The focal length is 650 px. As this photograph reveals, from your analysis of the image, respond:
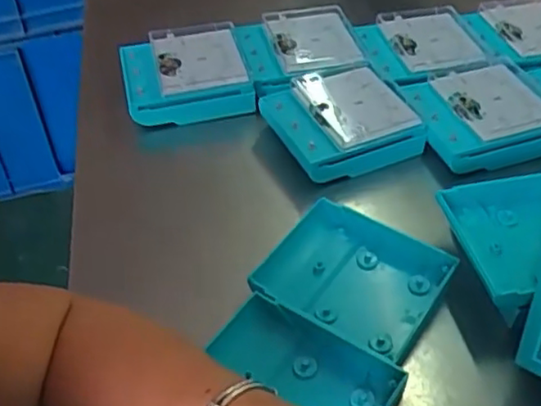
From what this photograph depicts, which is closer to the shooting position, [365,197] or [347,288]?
[347,288]

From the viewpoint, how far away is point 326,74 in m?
0.60

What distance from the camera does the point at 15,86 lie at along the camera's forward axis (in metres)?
1.43

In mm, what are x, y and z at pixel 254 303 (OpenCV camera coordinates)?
(-11, 67, 434)

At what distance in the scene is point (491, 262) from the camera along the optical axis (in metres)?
0.45

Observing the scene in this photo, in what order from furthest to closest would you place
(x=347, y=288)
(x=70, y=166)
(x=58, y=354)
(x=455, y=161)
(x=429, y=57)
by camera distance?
(x=70, y=166), (x=429, y=57), (x=455, y=161), (x=347, y=288), (x=58, y=354)

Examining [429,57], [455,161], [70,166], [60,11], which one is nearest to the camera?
[455,161]

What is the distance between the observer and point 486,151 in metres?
0.53

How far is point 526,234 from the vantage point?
47.4cm

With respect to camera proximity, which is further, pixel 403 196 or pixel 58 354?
pixel 403 196

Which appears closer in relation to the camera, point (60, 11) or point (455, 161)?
point (455, 161)

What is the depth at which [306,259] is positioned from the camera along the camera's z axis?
18.80 inches

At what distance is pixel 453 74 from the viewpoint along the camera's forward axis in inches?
23.20

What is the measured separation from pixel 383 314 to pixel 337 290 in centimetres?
3.7

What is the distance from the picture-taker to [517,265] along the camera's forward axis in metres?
0.45

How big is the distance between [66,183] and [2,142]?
16.9 centimetres

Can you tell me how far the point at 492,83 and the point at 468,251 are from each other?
0.688ft

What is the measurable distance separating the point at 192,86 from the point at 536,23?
14.38 inches

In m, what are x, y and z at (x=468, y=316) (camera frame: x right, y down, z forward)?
(0.138, 0.079, 0.447)

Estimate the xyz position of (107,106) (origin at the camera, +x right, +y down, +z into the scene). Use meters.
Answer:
(-0.179, -0.107, 0.717)

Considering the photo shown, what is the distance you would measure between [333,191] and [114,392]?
0.923 ft

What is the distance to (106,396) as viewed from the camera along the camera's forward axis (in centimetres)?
32.0

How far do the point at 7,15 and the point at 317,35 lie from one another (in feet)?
3.02
